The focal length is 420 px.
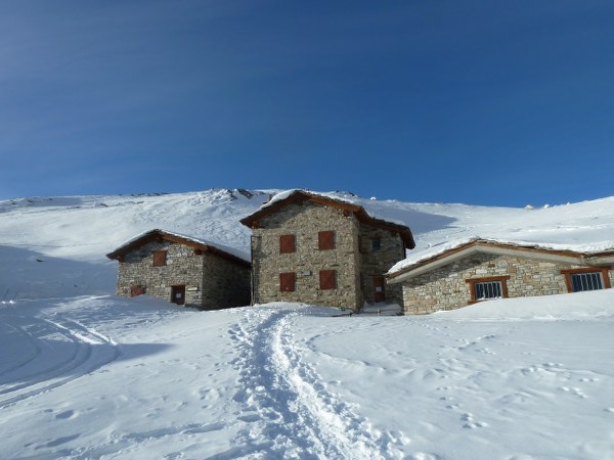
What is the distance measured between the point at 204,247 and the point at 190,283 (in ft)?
7.02

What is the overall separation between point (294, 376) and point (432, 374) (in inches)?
87.1

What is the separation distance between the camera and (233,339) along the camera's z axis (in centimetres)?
1111

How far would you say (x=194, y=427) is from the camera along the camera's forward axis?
15.9ft

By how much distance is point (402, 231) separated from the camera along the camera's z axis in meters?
23.6

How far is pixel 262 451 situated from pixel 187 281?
2040 cm

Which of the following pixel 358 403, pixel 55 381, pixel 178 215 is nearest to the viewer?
pixel 358 403

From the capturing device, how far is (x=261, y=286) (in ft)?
73.4

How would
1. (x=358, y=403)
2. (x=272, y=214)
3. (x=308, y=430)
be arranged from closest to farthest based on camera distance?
(x=308, y=430)
(x=358, y=403)
(x=272, y=214)

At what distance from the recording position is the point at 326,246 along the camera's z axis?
2203 centimetres

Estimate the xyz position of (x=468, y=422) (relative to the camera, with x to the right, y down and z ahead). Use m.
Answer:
(1.77, 2.12, 4.58)

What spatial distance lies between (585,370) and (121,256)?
78.9ft

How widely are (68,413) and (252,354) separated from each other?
4069 millimetres

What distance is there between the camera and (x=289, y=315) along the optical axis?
1738cm

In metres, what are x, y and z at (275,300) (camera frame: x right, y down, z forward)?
(-1.64, 3.69, 21.94)

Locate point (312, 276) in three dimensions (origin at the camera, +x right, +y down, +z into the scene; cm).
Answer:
(29, 244, 2181)

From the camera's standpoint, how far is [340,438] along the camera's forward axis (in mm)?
4344

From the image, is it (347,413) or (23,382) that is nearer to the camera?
(347,413)

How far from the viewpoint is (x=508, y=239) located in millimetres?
15461

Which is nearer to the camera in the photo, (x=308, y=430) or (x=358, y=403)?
(x=308, y=430)

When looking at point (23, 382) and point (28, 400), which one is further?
point (23, 382)

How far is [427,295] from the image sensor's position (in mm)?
16781

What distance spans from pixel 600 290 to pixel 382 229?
12.1 m
